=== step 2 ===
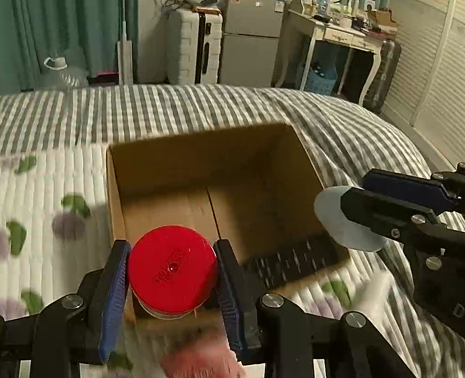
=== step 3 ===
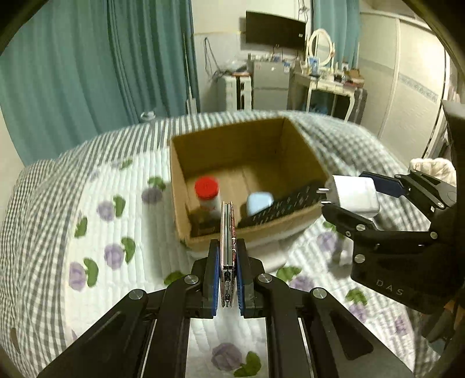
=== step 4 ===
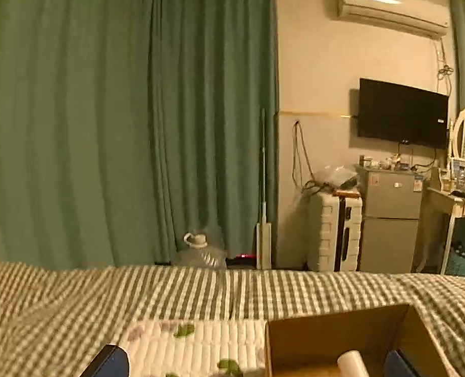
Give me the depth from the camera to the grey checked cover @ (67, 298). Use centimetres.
57.3 centimetres

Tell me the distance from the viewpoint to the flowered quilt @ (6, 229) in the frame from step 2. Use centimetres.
26.6 centimetres

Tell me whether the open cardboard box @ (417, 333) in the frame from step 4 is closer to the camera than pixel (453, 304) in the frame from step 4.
Yes

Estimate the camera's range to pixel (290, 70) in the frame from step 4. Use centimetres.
210.3 centimetres

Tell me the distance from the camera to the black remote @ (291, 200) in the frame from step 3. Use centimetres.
25.6 centimetres

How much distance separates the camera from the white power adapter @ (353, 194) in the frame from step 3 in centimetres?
13.4 centimetres

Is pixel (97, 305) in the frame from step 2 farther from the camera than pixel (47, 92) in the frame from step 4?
No

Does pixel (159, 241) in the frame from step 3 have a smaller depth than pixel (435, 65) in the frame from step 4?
Yes

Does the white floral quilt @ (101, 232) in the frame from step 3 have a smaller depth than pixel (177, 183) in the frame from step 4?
Yes

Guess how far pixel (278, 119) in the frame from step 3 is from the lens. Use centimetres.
29.9 centimetres

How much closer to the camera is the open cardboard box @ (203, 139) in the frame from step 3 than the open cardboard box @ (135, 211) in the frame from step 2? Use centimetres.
5.0 centimetres

